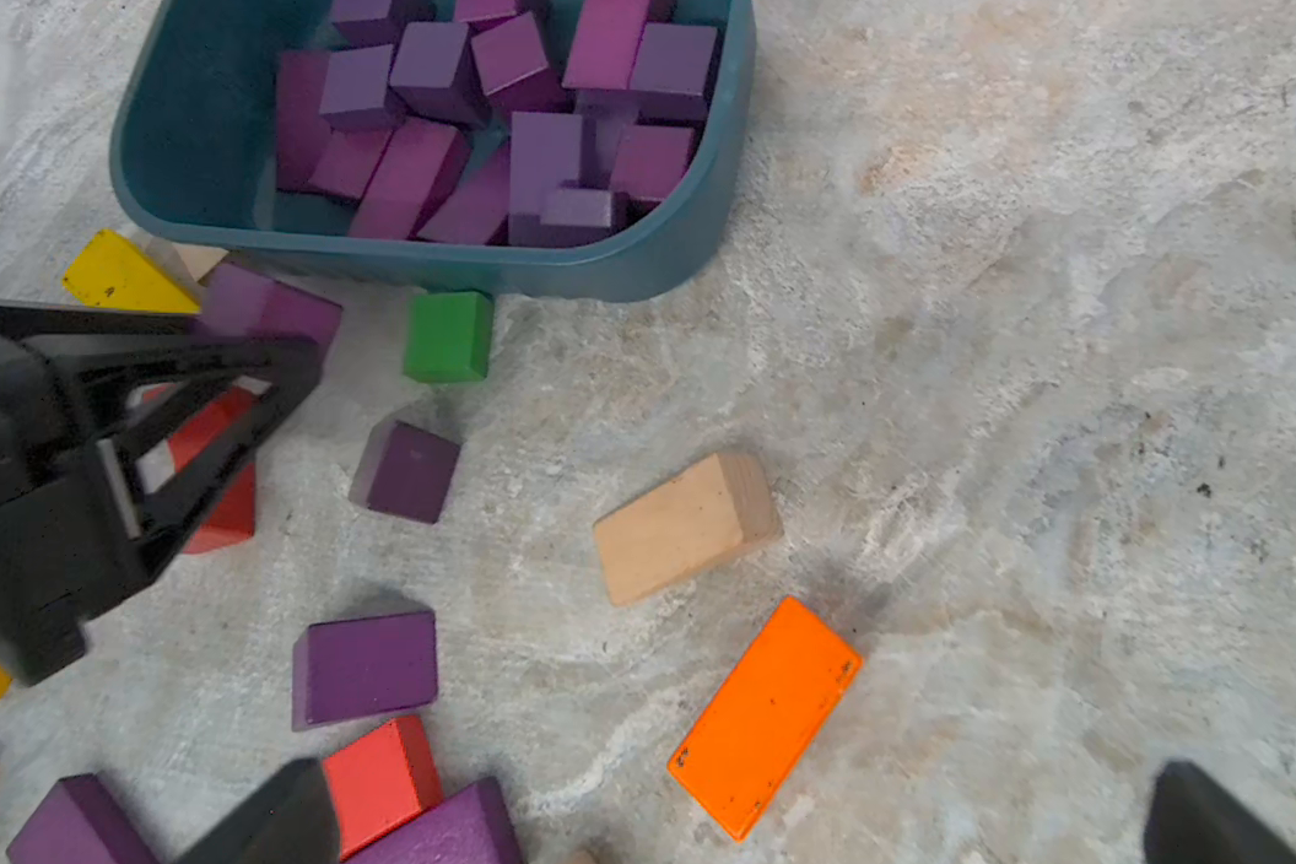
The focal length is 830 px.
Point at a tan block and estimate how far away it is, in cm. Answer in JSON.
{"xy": [701, 522], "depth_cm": 29.1}
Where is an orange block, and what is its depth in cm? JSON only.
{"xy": [733, 761], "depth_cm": 25.5}
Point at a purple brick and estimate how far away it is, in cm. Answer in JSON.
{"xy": [455, 853], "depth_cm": 27.6}
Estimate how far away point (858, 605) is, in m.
0.289
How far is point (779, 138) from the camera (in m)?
0.351
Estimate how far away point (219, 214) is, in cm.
34.4
